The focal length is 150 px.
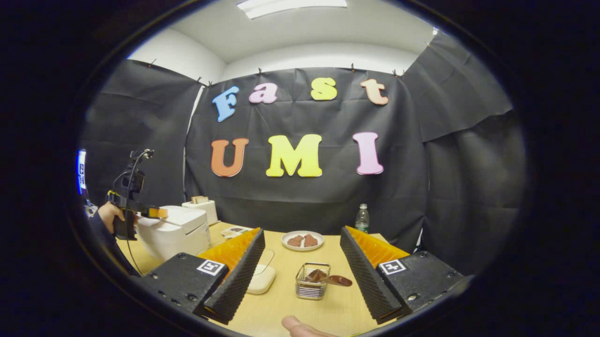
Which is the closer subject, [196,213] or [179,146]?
[196,213]

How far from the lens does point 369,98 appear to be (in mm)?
891

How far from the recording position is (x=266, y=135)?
99.8cm

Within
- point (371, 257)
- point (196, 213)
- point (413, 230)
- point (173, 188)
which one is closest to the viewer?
point (371, 257)

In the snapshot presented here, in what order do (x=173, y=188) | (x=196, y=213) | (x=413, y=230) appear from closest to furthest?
(x=196, y=213) < (x=413, y=230) < (x=173, y=188)

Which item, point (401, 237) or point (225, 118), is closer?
point (401, 237)

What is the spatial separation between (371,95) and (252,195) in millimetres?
1180

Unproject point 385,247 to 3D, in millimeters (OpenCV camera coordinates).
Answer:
(66, 68, 89)

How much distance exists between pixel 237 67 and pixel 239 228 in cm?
182.9

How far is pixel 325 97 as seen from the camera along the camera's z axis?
954 millimetres

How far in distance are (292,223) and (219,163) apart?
2.245 feet

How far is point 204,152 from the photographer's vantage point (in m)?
0.96

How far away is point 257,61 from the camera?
117.1 cm

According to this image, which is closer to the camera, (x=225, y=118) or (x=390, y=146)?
(x=390, y=146)

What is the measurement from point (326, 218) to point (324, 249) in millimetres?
318

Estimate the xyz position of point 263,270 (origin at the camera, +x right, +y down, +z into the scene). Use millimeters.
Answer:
(-120, 368, 379)

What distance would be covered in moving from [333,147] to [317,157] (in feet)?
0.41

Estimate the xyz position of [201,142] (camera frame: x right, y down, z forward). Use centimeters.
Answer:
(-76.7, -25.2, 96.7)

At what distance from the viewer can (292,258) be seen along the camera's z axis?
502mm

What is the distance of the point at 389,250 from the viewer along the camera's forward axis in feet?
0.28

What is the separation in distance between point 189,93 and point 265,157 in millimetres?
1105

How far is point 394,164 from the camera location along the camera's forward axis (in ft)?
2.69

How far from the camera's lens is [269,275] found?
34.6 cm
